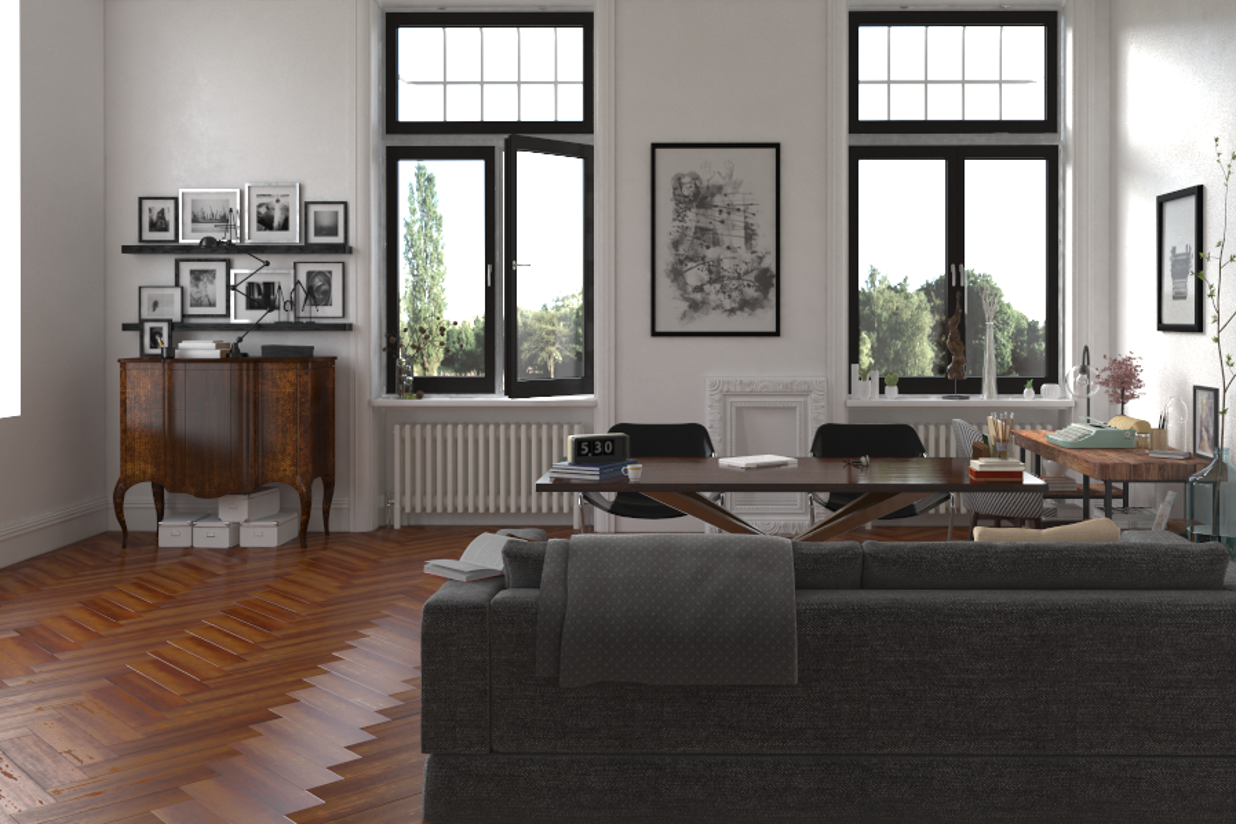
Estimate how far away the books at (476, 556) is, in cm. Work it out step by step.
Endpoints: (437, 576), (523, 532)
Physical size ≈ 31.0 cm
Apparent size = √((523 - 437)² + (576 - 532)²) = 97 px
Focal length ≈ 1220 px
Depth = focal length × physical size / apparent size = 1220 × 31.0 / 97 = 389.9 cm
